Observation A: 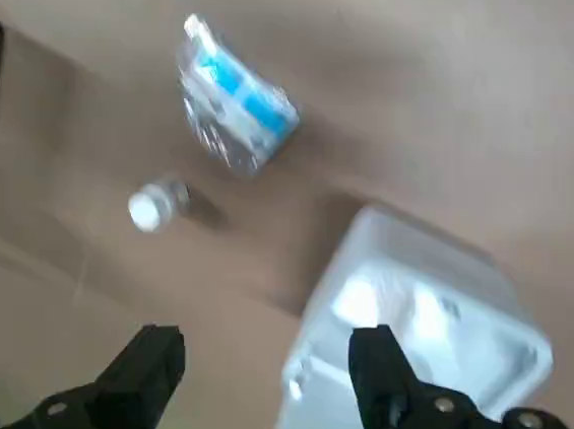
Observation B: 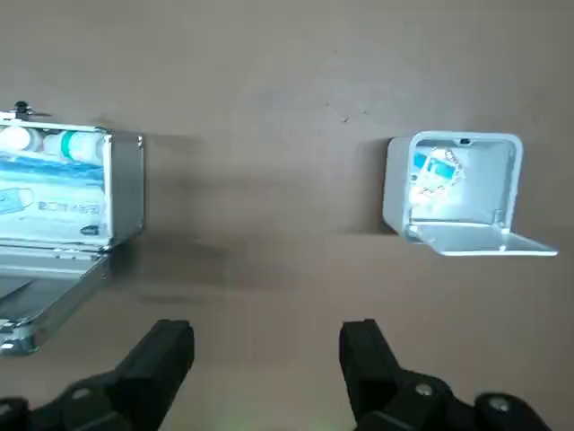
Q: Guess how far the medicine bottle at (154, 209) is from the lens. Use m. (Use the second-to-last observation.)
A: Roughly 0.341 metres from the viewpoint.
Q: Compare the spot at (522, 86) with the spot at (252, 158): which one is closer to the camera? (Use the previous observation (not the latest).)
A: The spot at (522, 86), by the look of it.
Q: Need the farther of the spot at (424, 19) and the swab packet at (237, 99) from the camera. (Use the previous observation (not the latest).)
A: The swab packet at (237, 99).
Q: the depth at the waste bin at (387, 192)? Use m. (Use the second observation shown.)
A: The depth is 0.548 metres.
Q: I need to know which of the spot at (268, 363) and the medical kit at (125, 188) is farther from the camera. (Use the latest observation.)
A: The more distant is the spot at (268, 363).
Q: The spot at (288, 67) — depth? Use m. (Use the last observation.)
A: Maybe 0.527 metres.
